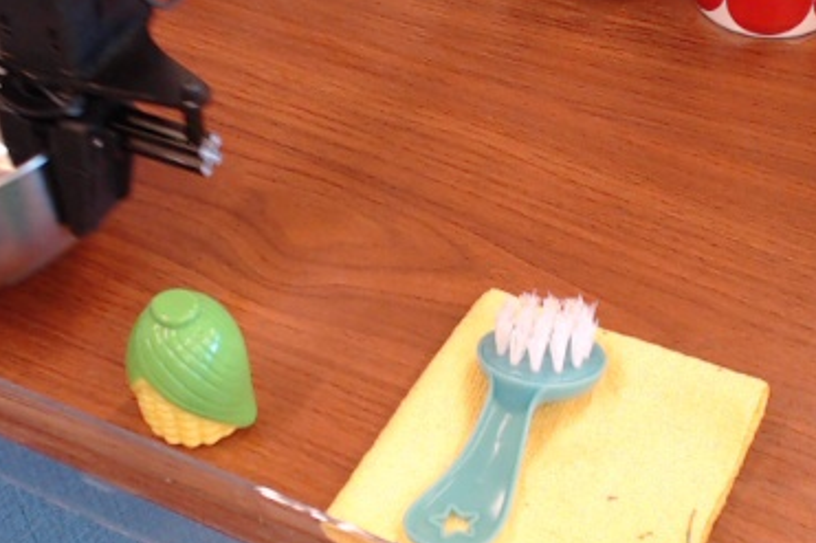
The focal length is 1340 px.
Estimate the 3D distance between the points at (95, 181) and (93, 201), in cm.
1.0
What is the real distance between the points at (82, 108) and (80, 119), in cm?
0.5
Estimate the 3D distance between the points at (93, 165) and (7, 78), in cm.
3.9
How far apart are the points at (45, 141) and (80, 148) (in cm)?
2.5
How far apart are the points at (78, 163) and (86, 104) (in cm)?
2.0
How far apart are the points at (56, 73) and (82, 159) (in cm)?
3.0
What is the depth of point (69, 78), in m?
0.406
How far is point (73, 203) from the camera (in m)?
0.439
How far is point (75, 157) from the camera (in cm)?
42.3
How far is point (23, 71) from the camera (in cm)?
40.7
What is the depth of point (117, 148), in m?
0.431
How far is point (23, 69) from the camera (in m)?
0.408
